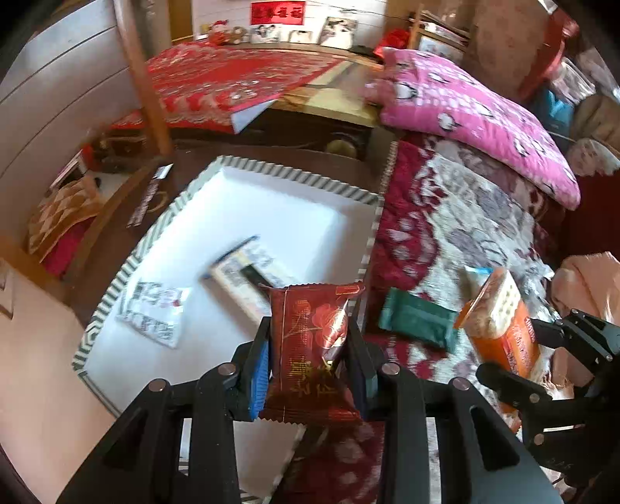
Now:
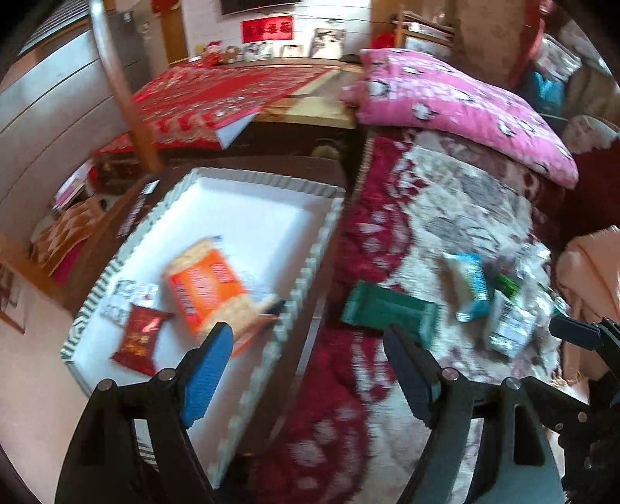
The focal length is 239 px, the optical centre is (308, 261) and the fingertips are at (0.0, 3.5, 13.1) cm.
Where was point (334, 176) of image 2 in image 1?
[362, 178]
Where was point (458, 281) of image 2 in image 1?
[476, 293]
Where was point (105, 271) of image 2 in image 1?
[121, 269]
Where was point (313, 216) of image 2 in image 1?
[350, 220]
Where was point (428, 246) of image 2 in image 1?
[451, 258]
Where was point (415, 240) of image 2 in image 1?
[440, 251]
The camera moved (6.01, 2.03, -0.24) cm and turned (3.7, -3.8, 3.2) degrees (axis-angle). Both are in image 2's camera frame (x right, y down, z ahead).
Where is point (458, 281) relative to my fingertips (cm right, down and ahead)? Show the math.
Match in image 1: (476, 293)
Lens distortion: too large to triangulate
Estimated depth ≈ 22.6 cm
Right of the camera ≈ 16.6 cm
Down from the camera ≈ 2.3 cm
Offset = (right, down, depth) - fingertips = (16.6, 2.3, 22.6) - (0.0, 3.5, 13.1) = (16.6, -1.2, 9.5) cm
Would closing now pinch that exact spot? no
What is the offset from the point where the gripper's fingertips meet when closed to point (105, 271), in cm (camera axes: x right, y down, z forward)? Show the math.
Match in image 1: (121, 269)
Lens distortion: too large to triangulate
Estimated depth ≈ 20.5 cm
Right of the camera ≈ -24.1 cm
Down from the camera ≈ 1.2 cm
Offset = (right, down, depth) - fingertips = (-24.1, 1.2, 20.5) - (0.0, 3.5, 13.1) = (-24.1, -2.3, 7.4) cm
Would closing now pinch that exact spot? no
